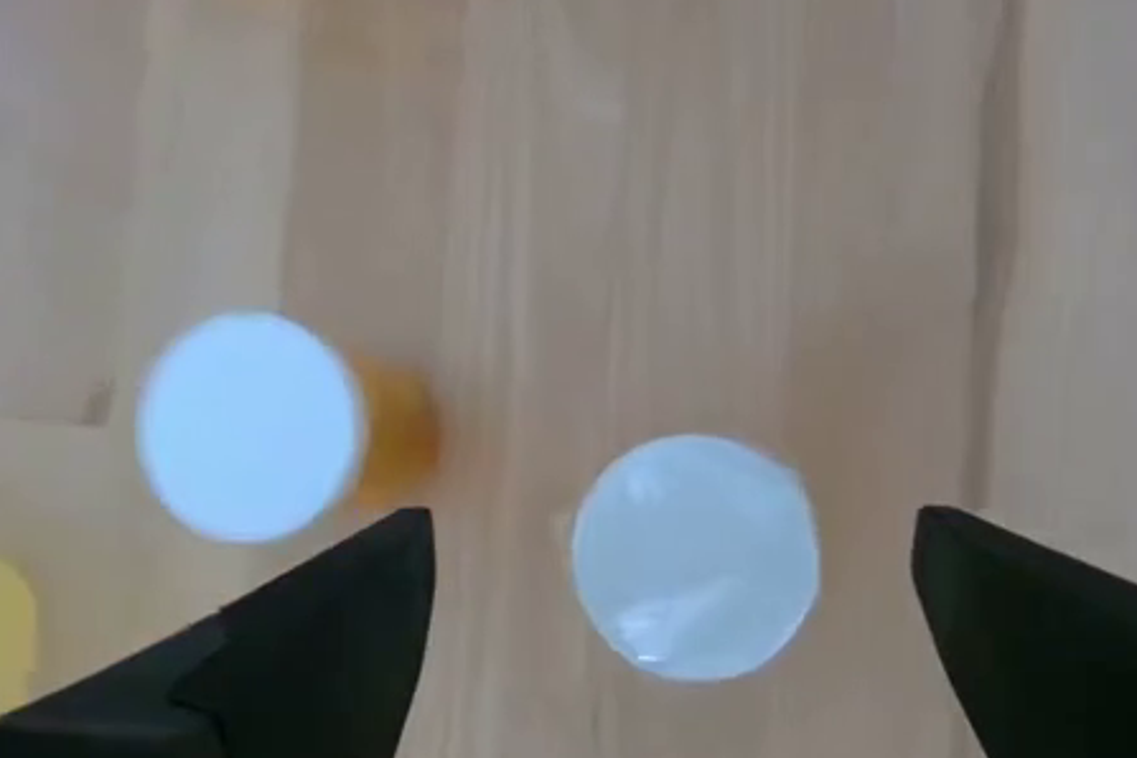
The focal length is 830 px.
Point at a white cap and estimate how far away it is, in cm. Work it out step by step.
Position in the image: (250, 420)
Edges: (138, 427), (365, 427)
Apparent size = 365 - 138 = 227 px
Physical size ≈ 4.5 cm
Distance = focal length · physical size / apparent size = 830 · 4.5 / 227 = 16.5 cm
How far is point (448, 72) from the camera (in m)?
0.23
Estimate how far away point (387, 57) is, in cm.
23.0
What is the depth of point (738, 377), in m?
0.22
